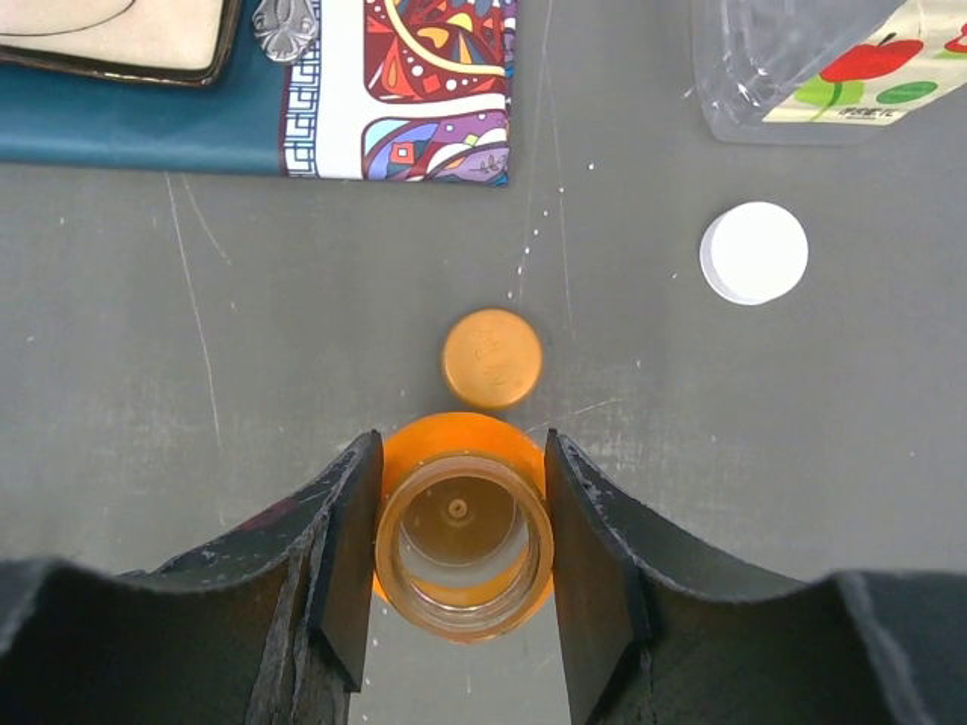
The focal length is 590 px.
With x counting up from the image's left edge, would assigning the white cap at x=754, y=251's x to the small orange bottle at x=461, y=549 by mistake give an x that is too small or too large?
too large
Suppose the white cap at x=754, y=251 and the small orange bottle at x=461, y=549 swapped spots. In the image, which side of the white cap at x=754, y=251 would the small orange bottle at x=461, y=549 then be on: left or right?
right
